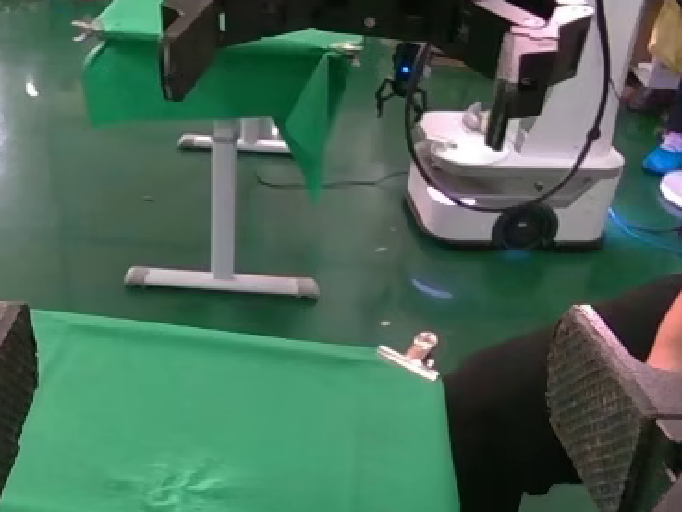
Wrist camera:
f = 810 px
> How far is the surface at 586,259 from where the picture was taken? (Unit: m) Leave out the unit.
2.52
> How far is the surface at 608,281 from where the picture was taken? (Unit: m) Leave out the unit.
2.42
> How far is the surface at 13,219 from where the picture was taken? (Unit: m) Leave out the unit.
2.37
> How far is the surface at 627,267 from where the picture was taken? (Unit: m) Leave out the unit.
2.50
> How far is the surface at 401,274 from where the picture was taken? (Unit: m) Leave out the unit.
2.34
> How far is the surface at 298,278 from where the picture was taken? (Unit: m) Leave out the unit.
2.17
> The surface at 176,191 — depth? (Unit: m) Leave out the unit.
2.63
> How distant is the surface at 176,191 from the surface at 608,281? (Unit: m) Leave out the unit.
1.36
